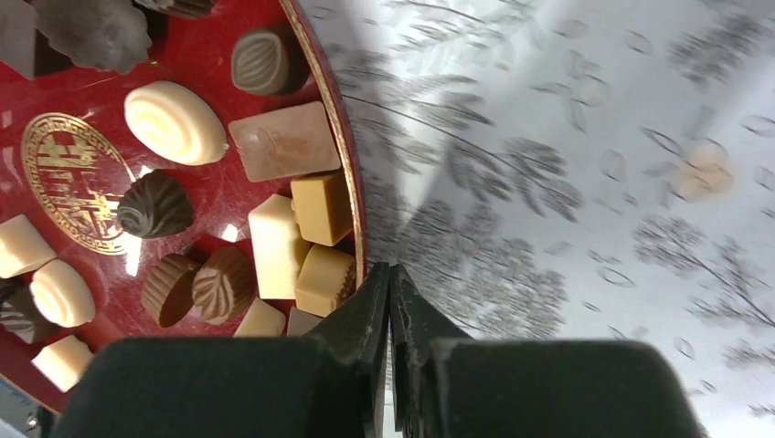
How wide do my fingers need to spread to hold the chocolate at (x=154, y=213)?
That'd be about 31 mm.
